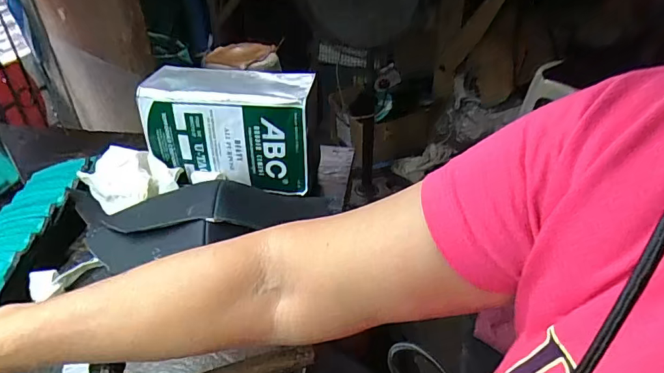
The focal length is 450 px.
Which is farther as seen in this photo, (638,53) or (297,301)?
(638,53)

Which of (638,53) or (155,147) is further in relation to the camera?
(638,53)

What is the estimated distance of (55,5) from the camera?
1.717 meters

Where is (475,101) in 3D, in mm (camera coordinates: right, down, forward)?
(609, -363, 1930)

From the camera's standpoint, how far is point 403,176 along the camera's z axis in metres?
1.944

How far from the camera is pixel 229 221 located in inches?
20.74

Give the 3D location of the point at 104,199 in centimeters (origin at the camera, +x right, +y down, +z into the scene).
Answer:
(-30.2, 1.8, 60.3)

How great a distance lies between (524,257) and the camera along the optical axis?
24.2 centimetres

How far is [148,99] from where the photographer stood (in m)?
0.591

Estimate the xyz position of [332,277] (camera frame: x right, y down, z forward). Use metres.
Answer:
(0.000, 0.059, 0.295)

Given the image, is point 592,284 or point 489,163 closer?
point 592,284

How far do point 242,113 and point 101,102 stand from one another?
1.382 metres

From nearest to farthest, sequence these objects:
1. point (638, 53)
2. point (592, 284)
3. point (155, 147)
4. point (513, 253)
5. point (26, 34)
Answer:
point (592, 284)
point (513, 253)
point (155, 147)
point (638, 53)
point (26, 34)

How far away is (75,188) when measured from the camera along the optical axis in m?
0.610

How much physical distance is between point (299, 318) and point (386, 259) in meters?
0.081

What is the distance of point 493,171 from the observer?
0.823 feet

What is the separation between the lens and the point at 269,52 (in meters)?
1.649

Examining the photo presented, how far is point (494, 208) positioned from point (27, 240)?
0.518m

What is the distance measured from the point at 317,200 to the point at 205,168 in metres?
0.163

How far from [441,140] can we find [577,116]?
5.922ft

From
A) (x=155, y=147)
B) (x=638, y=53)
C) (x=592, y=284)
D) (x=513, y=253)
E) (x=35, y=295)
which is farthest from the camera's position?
(x=638, y=53)

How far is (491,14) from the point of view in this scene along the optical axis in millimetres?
1775

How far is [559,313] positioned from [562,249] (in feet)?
0.119
